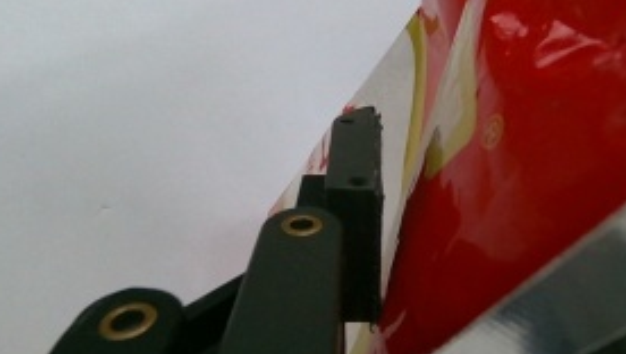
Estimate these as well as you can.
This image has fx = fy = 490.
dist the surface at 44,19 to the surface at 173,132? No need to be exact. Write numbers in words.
Ninety-five millimetres.

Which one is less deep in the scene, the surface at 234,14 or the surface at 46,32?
The surface at 46,32.

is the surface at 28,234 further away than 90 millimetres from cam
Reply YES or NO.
YES.

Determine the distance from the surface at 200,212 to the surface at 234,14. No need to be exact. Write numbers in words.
One hundred forty-one millimetres.

